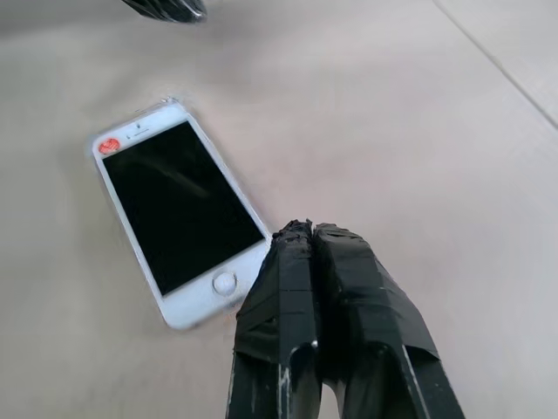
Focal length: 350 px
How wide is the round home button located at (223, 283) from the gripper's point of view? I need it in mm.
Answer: 10
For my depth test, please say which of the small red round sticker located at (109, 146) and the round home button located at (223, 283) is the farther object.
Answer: small red round sticker
